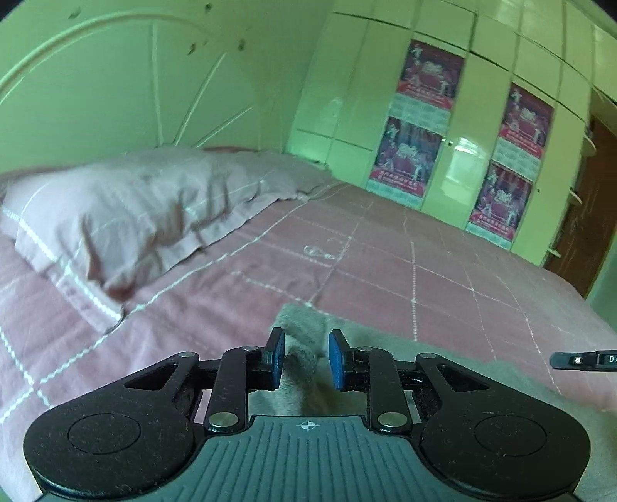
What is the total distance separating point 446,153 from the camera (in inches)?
63.71

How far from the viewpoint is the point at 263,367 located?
99mm

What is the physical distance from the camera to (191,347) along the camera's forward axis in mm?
232

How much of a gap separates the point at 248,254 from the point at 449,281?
0.407 metres

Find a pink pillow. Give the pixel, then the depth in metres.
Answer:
(127,216), 0.303 metres

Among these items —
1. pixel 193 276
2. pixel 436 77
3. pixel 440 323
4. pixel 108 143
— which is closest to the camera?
pixel 193 276

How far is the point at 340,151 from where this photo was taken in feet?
5.895

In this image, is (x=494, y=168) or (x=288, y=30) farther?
(x=494, y=168)

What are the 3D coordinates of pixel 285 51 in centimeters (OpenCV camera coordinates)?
(-11.0, -111.4, 117.7)

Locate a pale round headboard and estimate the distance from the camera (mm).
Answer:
(116, 85), 474 mm

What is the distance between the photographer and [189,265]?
350 millimetres

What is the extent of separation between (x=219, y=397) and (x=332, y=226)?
0.589 metres

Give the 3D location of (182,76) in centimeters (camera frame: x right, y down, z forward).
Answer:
(-37.1, -57.5, 66.9)

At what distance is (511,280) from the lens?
0.731 meters

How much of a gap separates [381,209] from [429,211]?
0.940 m

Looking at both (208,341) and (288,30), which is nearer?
(208,341)

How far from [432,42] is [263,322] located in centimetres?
203.8

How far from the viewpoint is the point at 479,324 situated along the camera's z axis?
0.431 metres

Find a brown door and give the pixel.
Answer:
(586, 216)

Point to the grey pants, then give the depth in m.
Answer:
[309,332], 0.229 m

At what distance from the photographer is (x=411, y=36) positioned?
4.418ft
